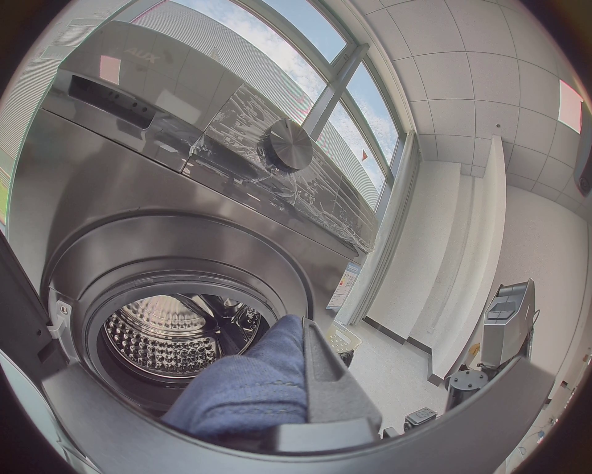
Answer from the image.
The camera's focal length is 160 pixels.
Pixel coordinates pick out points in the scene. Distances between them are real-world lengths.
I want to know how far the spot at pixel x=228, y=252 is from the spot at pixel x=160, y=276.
Going straight from the spot at pixel x=228, y=252 to the spot at pixel x=160, y=276 covers 78 mm.
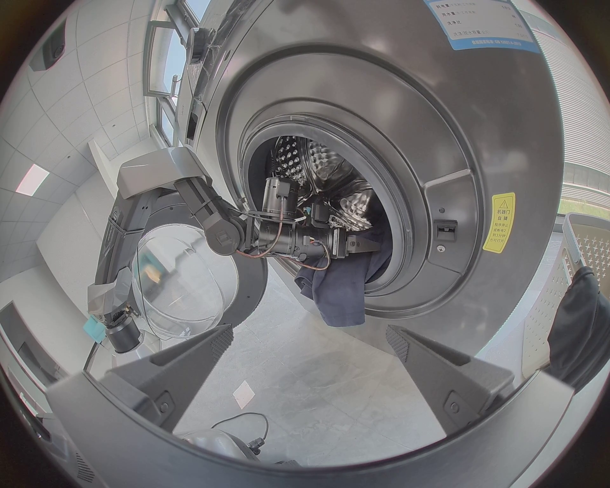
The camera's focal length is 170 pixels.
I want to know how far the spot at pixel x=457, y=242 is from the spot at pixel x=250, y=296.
Going straight from the spot at pixel x=457, y=242 to the spot at pixel x=250, y=296 covers 468 mm.
